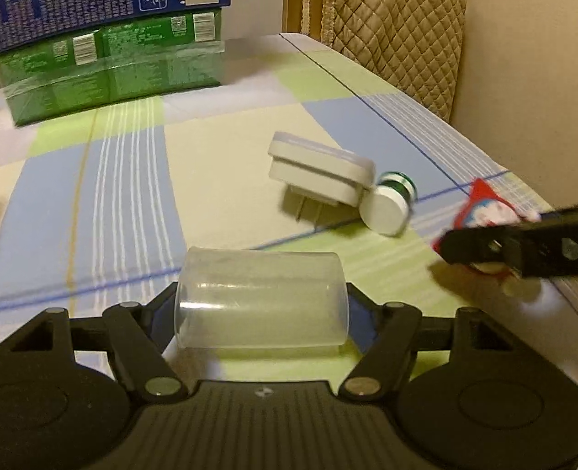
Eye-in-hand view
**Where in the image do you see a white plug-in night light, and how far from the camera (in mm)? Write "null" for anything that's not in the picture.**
[322, 171], 190 millimetres

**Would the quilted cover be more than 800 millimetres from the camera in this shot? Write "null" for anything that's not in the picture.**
no

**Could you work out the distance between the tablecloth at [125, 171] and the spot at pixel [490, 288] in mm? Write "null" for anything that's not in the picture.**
282 millimetres

